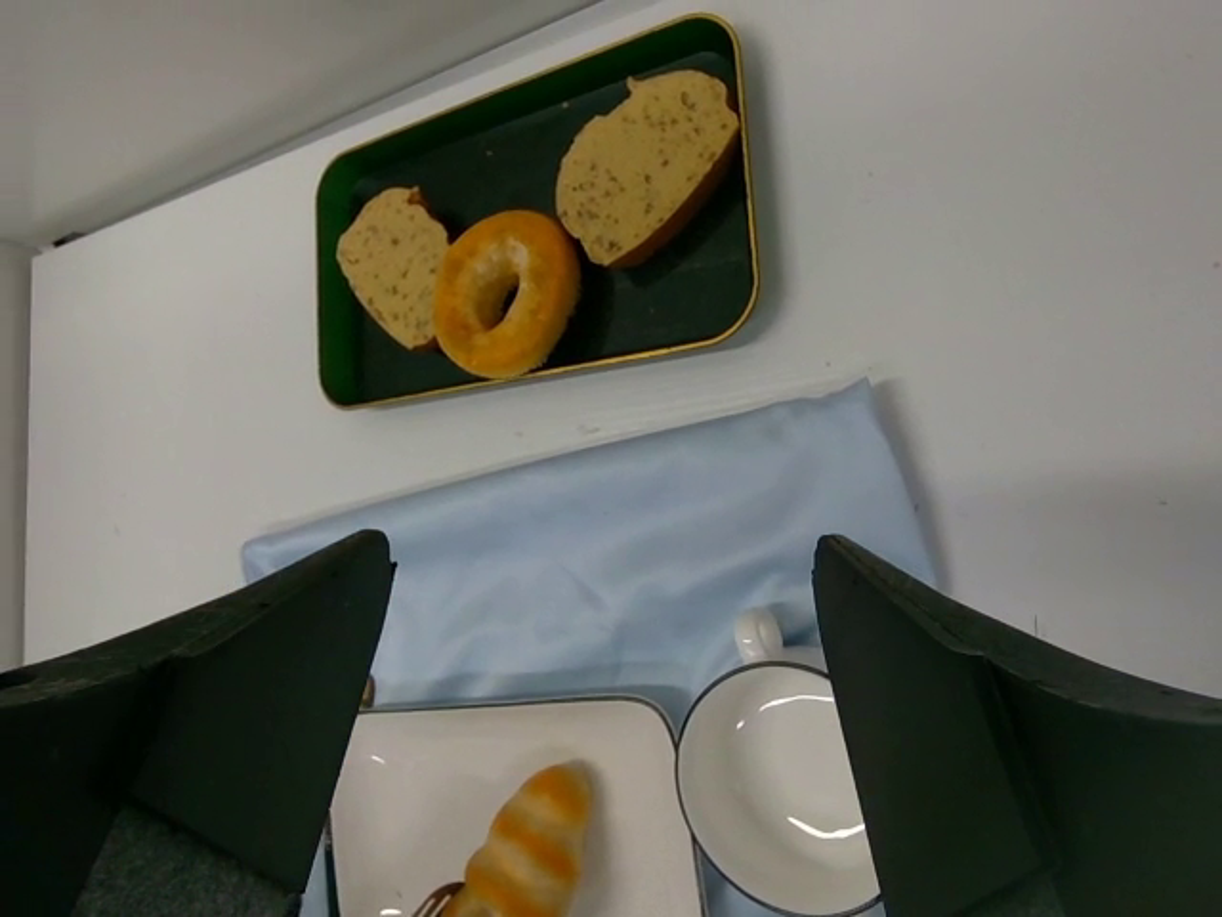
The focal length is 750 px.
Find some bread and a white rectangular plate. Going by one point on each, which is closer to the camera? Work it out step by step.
Bread: at (642, 167), depth: about 39.8 cm
White rectangular plate: at (426, 778), depth: about 45.6 cm
Compare the depths: 39.8 < 45.6
Closer to the camera: bread
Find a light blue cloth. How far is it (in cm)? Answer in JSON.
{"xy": [600, 568], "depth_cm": 41.7}
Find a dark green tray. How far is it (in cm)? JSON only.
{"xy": [485, 157], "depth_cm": 47.8}
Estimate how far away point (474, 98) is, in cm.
49.2
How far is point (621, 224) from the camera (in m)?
0.401
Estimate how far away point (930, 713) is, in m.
0.091
